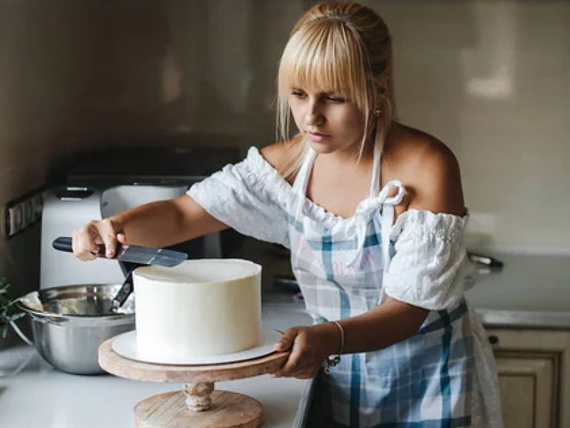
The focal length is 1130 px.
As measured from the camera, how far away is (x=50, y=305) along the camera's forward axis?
202cm

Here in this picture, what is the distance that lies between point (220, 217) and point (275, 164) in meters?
0.13

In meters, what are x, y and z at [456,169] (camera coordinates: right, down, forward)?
(0.28, -0.07, 1.82)

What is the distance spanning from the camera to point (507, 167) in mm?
2939

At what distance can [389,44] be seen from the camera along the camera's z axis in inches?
69.3

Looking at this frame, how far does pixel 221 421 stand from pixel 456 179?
21.5 inches

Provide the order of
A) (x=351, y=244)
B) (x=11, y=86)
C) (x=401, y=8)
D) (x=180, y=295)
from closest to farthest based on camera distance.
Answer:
1. (x=180, y=295)
2. (x=351, y=244)
3. (x=11, y=86)
4. (x=401, y=8)

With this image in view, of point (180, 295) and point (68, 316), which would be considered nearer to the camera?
point (180, 295)

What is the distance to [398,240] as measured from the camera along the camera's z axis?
1.75m

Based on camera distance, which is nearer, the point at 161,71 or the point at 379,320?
the point at 379,320

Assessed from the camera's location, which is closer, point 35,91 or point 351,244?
point 351,244

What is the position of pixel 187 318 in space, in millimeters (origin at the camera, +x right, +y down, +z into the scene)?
(-131, 141, 1521)

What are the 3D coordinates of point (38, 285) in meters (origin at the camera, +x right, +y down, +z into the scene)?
(-0.53, 0.15, 2.42)

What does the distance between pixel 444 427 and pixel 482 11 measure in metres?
1.36

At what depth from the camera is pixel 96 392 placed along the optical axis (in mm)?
1823

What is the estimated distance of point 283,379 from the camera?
185cm

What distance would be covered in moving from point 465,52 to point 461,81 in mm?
77

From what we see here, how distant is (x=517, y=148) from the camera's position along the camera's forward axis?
293 centimetres

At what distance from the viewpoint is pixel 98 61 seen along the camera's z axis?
9.75 ft

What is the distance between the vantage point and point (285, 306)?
2.51 meters

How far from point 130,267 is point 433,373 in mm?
617

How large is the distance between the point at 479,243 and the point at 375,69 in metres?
1.33

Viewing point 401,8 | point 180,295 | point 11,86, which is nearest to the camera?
point 180,295
